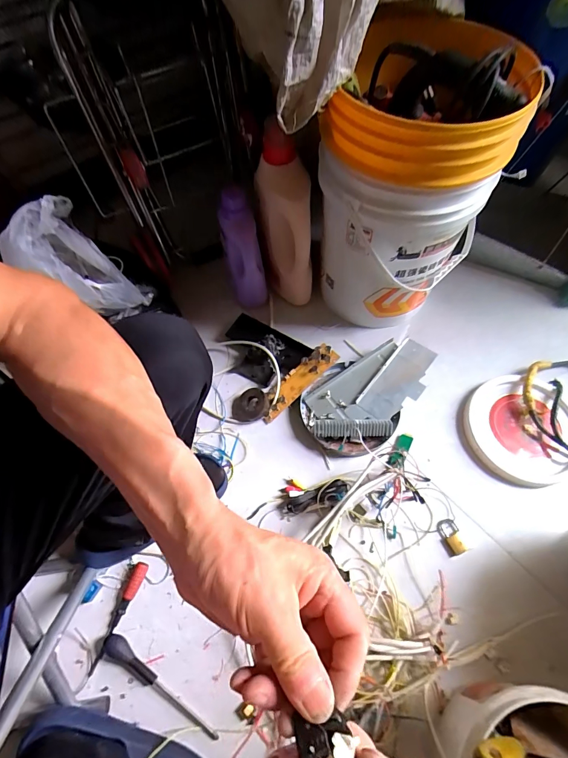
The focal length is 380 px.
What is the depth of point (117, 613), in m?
0.612
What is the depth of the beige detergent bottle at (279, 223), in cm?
79.5
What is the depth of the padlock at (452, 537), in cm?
66.7
